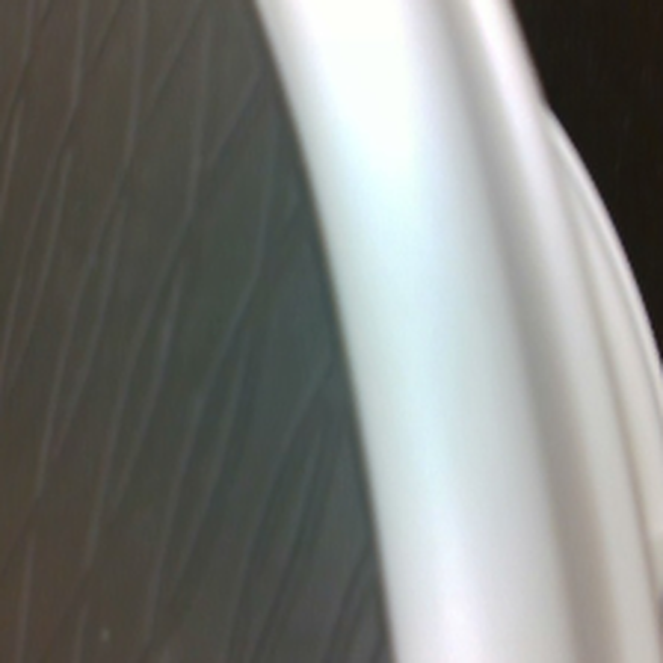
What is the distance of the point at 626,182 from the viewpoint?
0.22m

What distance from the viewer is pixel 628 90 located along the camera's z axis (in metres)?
0.22

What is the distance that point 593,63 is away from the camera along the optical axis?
0.23 m

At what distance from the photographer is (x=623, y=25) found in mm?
225

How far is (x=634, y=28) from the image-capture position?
0.735 feet

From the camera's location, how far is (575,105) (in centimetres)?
23.0

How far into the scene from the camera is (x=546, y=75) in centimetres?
23.5

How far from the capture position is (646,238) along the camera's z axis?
220mm
